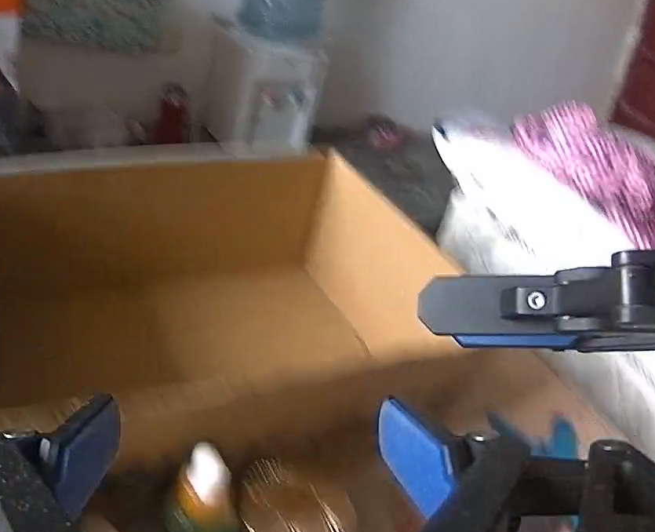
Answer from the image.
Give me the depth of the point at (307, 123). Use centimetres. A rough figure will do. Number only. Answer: 187
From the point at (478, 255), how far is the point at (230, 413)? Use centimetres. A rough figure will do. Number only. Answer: 60
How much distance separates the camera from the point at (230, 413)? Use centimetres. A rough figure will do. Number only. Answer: 25
